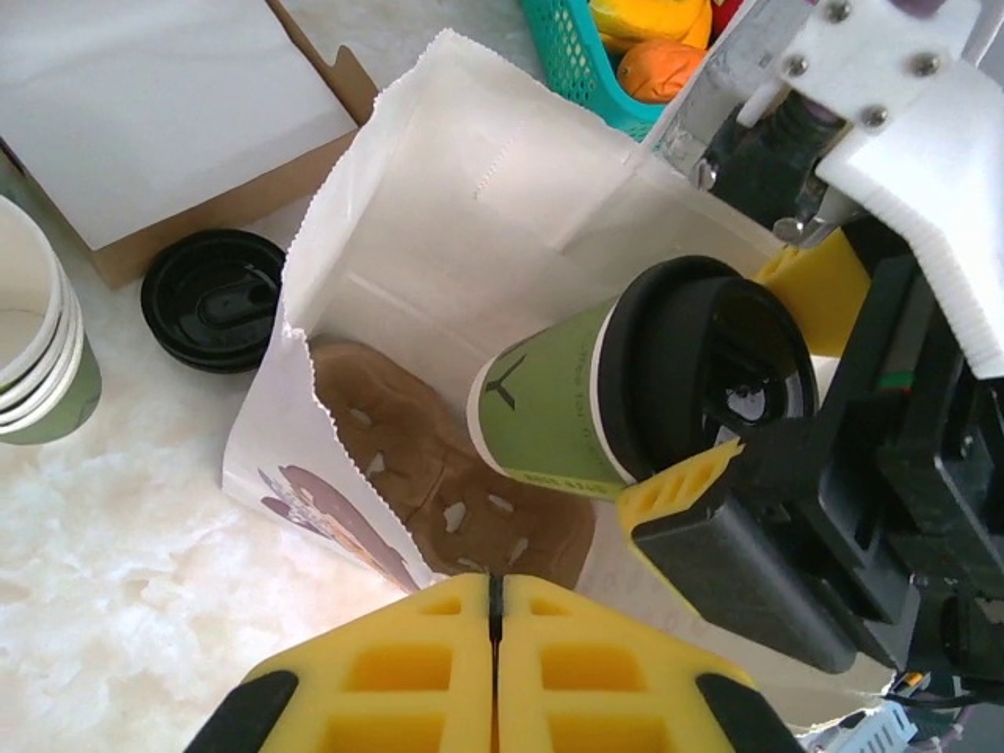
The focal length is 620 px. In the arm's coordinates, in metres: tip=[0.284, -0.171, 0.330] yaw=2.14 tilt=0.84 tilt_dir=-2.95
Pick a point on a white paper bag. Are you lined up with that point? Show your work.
White paper bag: at (455, 189)
Going straight down, the gripper lands at: (292, 585)
Error right in the image ≈ 0.023 m
Error up in the image ≈ 0.144 m
Image right, in the arm's axes = (cos(yaw), sin(yaw)) = (cos(2.14), sin(2.14)) = (-0.539, 0.842)
Image up, in the arm's axes = (-sin(yaw), cos(yaw)) = (-0.842, -0.539)
Move = error right * image right + error up * image up = 0.023 * (-0.539, 0.842) + 0.144 * (-0.842, -0.539) = (-0.134, -0.058) m
Goal = tip + move = (0.284, -0.171) + (-0.134, -0.058) = (0.150, -0.229) m
Distance to move = sqrt((-0.134)^2 + (-0.058)^2) = 0.146 m
Lined up (within 0.02 m)? 0.146 >= 0.02, so no
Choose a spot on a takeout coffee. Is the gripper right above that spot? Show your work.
Takeout coffee: at (557, 416)
Going straight down, the gripper lands at: (292, 585)
Error right in the image ≈ 0.058 m
Error up in the image ≈ 0.057 m
Image right, in the arm's axes = (cos(yaw), sin(yaw)) = (cos(2.14), sin(2.14)) = (-0.539, 0.842)
Image up, in the arm's axes = (-sin(yaw), cos(yaw)) = (-0.842, -0.539)
Move = error right * image right + error up * image up = 0.058 * (-0.539, 0.842) + 0.057 * (-0.842, -0.539) = (-0.079, 0.018) m
Goal = tip + move = (0.284, -0.171) + (-0.079, 0.018) = (0.205, -0.153) m
Distance to move = sqrt((-0.079)^2 + 0.018^2) = 0.081 m
Lined up (within 0.02 m)? 0.081 >= 0.02, so no
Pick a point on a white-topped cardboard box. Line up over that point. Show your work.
White-topped cardboard box: at (157, 110)
Going straight down, the gripper lands at: (292, 585)
Error right in the image ≈ -0.117 m
Error up in the image ≈ 0.294 m
Image right, in the arm's axes = (cos(yaw), sin(yaw)) = (cos(2.14), sin(2.14)) = (-0.539, 0.842)
Image up, in the arm's axes = (-sin(yaw), cos(yaw)) = (-0.842, -0.539)
Move = error right * image right + error up * image up = -0.117 * (-0.539, 0.842) + 0.294 * (-0.842, -0.539) = (-0.184, -0.257) m
Goal = tip + move = (0.284, -0.171) + (-0.184, -0.257) = (0.100, -0.428) m
Distance to move = sqrt((-0.184)^2 + (-0.257)^2) = 0.316 m
Lined up to begin with (within 0.02 m)? 0.316 >= 0.02, so no
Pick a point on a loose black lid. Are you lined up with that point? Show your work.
Loose black lid: at (212, 298)
Going straight down, the gripper lands at: (292, 585)
Error right in the image ≈ -0.066 m
Error up in the image ≈ 0.167 m
Image right, in the arm's axes = (cos(yaw), sin(yaw)) = (cos(2.14), sin(2.14)) = (-0.539, 0.842)
Image up, in the arm's axes = (-sin(yaw), cos(yaw)) = (-0.842, -0.539)
Move = error right * image right + error up * image up = -0.066 * (-0.539, 0.842) + 0.167 * (-0.842, -0.539) = (-0.105, -0.146) m
Goal = tip + move = (0.284, -0.171) + (-0.105, -0.146) = (0.179, -0.317) m
Distance to move = sqrt((-0.105)^2 + (-0.146)^2) = 0.180 m
Lined up (within 0.02 m)? 0.180 >= 0.02, so no
